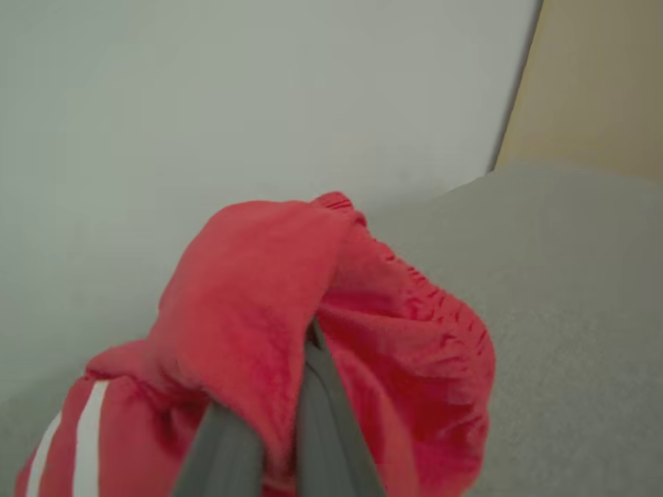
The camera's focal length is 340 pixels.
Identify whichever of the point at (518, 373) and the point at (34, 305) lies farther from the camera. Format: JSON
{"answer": "point at (34, 305)"}
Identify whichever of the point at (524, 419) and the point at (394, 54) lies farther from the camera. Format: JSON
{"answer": "point at (394, 54)"}
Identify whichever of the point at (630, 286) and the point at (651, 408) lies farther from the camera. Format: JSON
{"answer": "point at (630, 286)"}
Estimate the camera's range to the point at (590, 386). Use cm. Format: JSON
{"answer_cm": 19}
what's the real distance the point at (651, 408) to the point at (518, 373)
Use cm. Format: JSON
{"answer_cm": 6}
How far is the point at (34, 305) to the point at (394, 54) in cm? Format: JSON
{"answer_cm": 65}
